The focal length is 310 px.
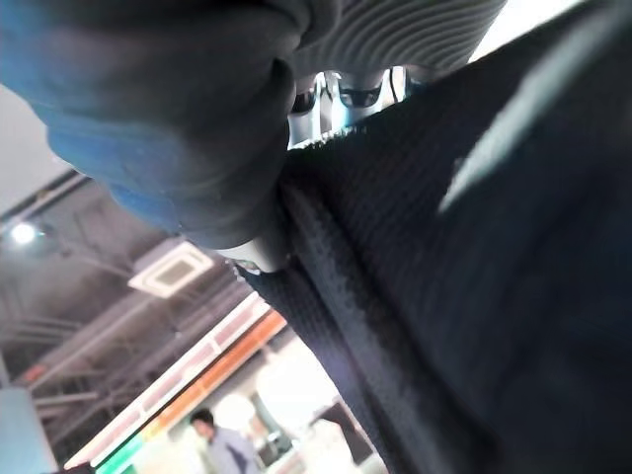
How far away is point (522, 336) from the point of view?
0.255 feet

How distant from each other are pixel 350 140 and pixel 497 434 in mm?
78

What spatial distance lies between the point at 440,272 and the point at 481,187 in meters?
0.03

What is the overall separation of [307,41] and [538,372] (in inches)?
3.64

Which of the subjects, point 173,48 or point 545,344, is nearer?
point 173,48

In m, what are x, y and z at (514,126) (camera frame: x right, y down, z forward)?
(0.058, -0.034, 0.085)

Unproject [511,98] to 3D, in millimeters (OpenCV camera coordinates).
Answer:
(55, -40, 82)

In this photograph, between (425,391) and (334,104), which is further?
(334,104)

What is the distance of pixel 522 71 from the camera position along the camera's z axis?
8.0 centimetres

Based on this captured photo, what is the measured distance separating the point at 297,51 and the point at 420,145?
39mm

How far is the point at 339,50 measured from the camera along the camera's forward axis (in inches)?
3.28

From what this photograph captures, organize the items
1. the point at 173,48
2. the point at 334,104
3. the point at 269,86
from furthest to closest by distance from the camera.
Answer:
the point at 334,104 > the point at 269,86 > the point at 173,48

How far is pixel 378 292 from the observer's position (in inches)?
3.20

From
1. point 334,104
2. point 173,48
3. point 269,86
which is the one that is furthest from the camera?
point 334,104

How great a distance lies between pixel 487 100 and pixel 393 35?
0.097ft

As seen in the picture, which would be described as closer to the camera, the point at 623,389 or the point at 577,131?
the point at 623,389

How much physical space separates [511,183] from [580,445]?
62 millimetres

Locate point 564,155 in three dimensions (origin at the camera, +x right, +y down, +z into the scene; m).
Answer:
(0.071, -0.026, 0.084)

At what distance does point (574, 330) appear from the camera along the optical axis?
0.07 m

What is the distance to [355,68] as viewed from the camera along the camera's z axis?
9.2 cm

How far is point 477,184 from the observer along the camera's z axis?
8.4 cm

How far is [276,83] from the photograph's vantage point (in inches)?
2.55

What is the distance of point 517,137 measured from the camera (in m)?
0.09
